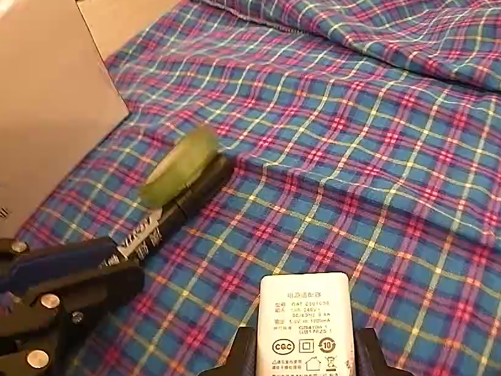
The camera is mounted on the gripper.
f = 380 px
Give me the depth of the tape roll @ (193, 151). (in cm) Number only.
16.2

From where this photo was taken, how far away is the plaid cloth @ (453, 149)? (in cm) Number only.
17.4

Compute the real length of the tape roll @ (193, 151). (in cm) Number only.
4.6

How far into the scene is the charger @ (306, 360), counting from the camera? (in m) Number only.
0.106

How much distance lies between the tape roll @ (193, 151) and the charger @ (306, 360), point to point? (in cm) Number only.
10.6

